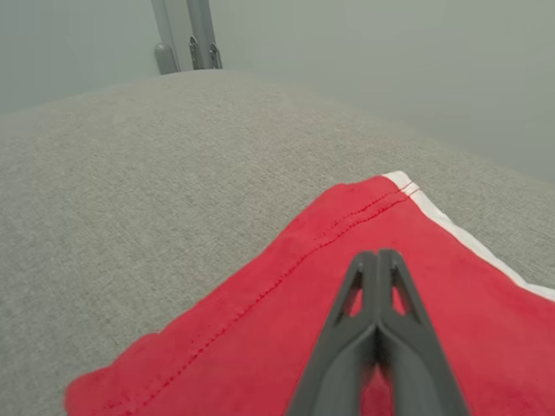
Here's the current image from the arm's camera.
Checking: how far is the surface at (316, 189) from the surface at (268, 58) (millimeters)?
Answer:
768 millimeters
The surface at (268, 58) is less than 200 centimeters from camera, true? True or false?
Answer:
True
